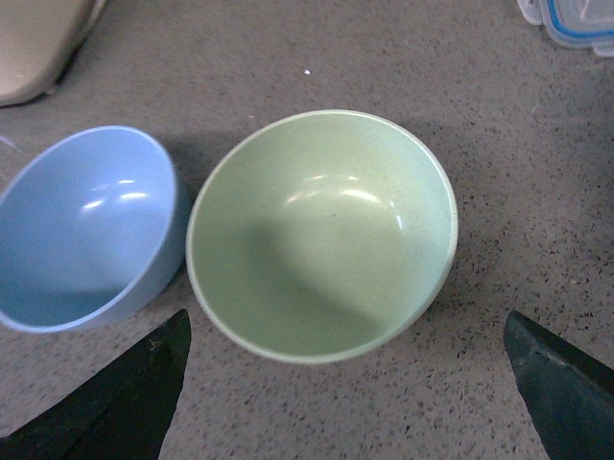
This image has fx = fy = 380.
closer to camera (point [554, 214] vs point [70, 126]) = point [554, 214]
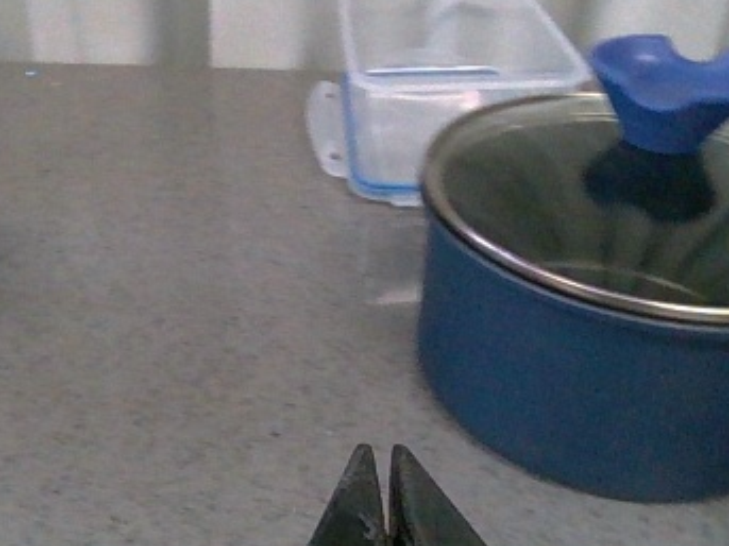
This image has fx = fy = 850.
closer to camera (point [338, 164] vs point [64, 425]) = point [64, 425]
